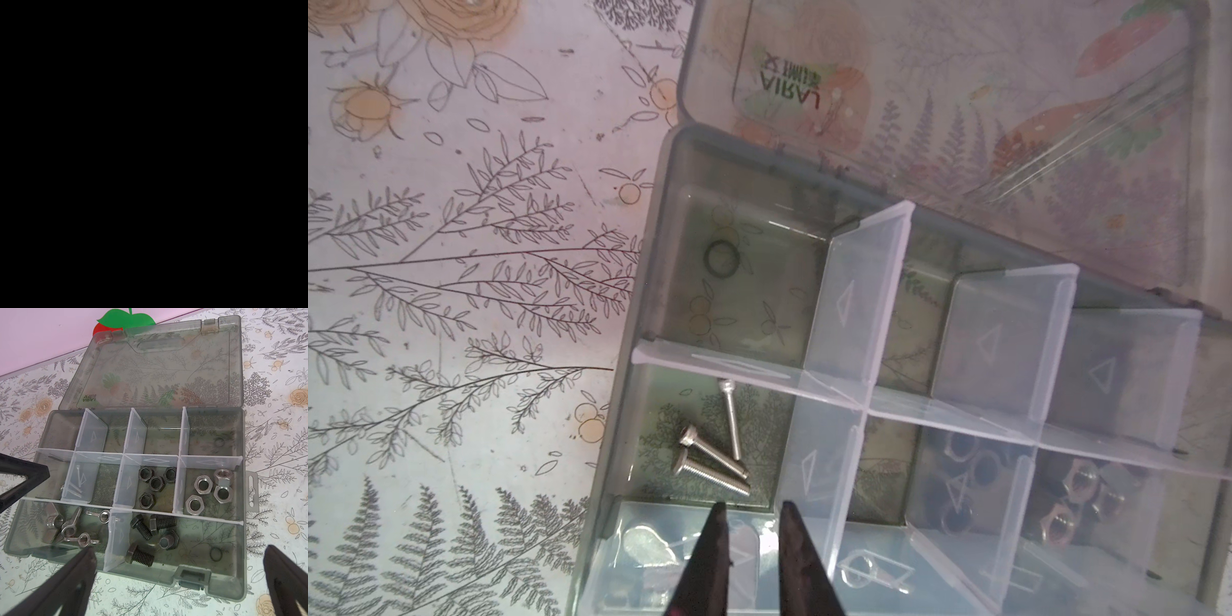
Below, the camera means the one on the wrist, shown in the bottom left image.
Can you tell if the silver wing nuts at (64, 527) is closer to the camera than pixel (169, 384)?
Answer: yes
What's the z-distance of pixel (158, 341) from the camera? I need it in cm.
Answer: It's about 34.8 cm away.
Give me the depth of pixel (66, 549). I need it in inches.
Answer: I'd estimate 10.2 in.
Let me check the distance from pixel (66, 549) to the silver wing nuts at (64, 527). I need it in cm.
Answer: About 2.9 cm.
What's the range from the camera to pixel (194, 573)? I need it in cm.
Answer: 19.4 cm or so.
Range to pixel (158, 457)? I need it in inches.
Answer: I'd say 8.6 in.
